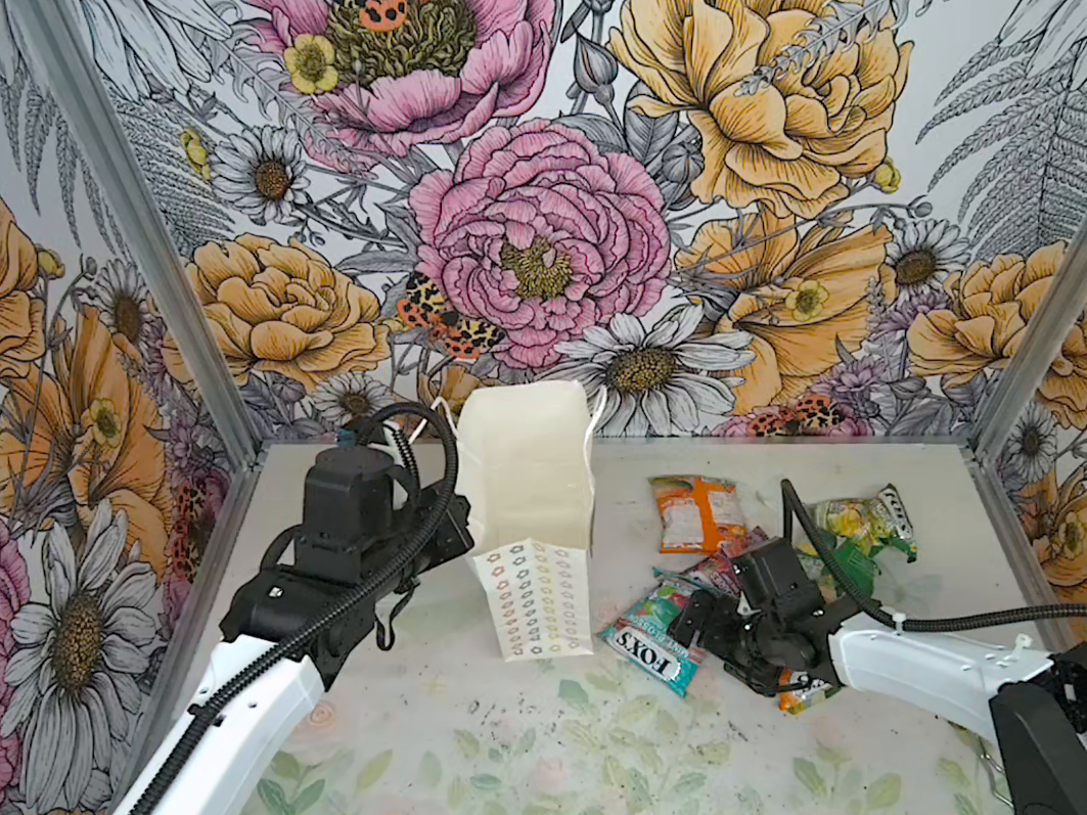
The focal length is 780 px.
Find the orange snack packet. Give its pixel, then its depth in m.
(696, 512), 1.111 m
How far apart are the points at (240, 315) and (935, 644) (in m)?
0.981
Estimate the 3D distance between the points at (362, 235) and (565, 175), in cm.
27.5
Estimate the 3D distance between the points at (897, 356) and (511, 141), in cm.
63.6
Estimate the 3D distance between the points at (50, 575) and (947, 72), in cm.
111.8
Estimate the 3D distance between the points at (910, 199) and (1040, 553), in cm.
55.5
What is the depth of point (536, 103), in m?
0.883
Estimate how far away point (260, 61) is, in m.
0.848
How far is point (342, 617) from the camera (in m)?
0.531
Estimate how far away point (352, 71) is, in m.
0.855
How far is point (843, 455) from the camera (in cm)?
124.7
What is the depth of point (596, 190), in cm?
96.2
